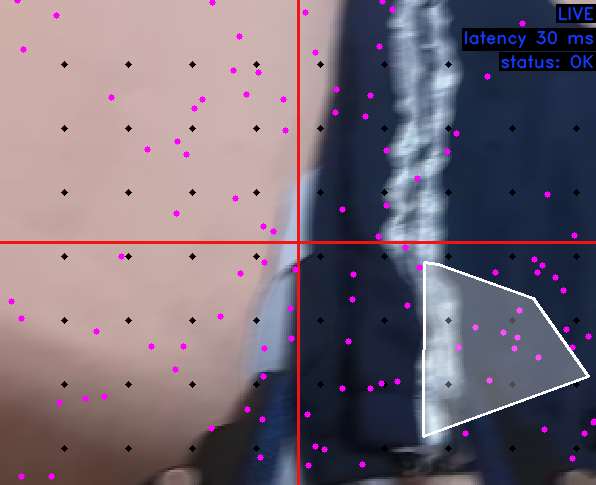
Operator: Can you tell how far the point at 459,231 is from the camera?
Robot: 0.159 meters
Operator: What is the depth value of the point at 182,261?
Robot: 0.119 meters
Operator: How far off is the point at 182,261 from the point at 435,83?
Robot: 0.111 meters
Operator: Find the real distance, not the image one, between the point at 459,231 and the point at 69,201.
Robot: 0.117 meters
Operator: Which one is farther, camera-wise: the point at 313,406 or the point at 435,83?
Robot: the point at 435,83
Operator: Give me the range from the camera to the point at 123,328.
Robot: 0.108 meters
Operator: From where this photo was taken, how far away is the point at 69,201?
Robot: 0.109 meters
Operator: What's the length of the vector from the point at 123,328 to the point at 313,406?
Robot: 0.050 meters
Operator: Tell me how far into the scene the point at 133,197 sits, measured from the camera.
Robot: 0.117 meters
